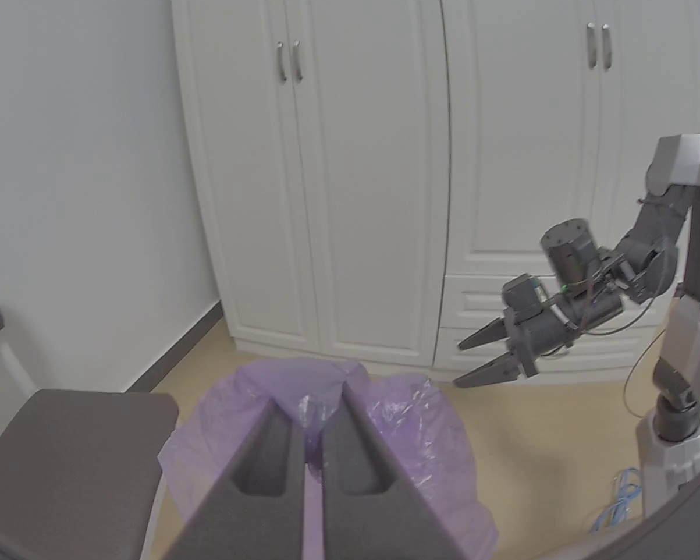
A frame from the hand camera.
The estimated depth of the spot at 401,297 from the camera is 932 mm.
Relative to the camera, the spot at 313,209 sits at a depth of 844 mm.
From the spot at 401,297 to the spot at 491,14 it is 802 mm.
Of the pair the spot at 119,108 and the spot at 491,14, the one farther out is the spot at 119,108.
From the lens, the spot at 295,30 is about 597 mm away.
